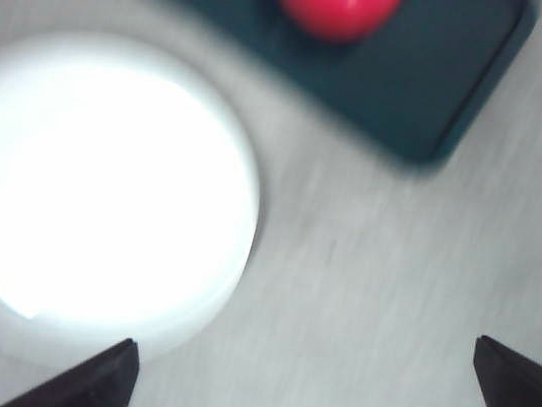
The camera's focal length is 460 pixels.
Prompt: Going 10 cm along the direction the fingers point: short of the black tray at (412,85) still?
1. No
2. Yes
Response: 2

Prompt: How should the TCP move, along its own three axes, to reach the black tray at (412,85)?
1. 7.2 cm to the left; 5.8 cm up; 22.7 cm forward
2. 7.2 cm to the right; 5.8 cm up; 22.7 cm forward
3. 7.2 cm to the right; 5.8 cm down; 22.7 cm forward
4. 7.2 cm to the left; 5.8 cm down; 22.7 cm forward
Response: 2

